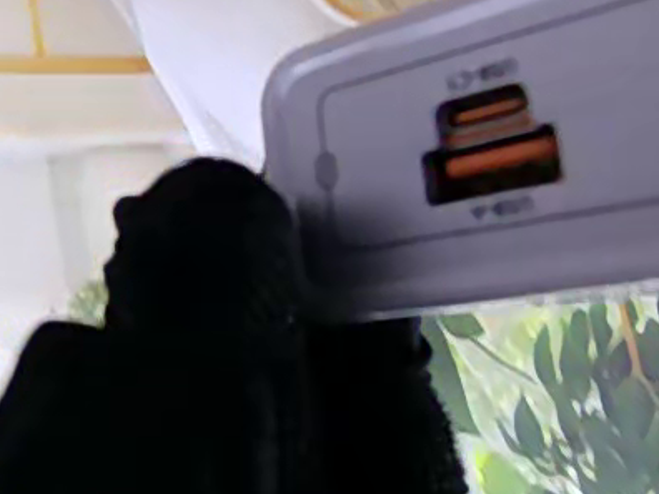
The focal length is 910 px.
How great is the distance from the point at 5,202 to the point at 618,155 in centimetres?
39.1

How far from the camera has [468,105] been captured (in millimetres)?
91

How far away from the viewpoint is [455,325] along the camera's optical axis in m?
0.590

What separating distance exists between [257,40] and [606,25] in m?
0.462

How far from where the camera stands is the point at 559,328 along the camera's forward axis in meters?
0.644

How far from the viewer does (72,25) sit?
1.537 ft

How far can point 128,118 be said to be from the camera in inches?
18.73

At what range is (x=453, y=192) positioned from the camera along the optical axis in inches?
3.63

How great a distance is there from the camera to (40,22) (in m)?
0.458

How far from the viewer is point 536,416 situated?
0.621 m

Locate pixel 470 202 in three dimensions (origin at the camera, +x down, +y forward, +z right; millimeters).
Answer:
(-4, 92, 13)

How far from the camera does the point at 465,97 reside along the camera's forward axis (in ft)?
0.299

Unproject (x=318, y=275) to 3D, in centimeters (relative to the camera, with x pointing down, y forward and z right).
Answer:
(0.3, 9.8, -0.2)

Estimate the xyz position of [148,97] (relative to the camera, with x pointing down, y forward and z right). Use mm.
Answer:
(-82, 485, -99)
